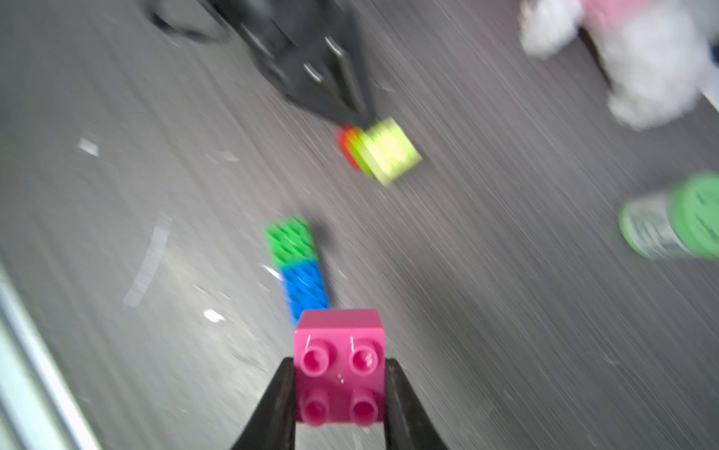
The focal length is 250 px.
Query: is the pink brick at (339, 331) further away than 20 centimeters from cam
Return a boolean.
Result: false
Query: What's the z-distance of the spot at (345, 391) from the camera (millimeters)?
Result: 84 millimeters
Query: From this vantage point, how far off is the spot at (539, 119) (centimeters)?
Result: 27.4 centimeters
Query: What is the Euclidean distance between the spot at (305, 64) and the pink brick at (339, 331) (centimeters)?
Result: 15.7 centimeters
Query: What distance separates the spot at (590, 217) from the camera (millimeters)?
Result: 261 millimeters
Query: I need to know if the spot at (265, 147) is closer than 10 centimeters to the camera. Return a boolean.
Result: false
